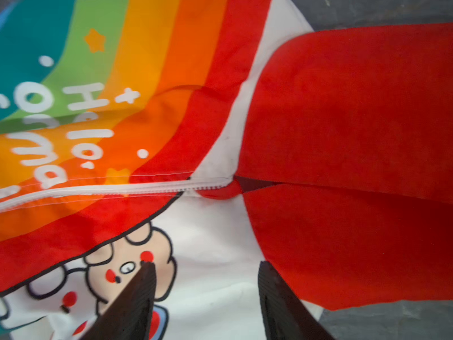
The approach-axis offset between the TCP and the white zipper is 7 cm.
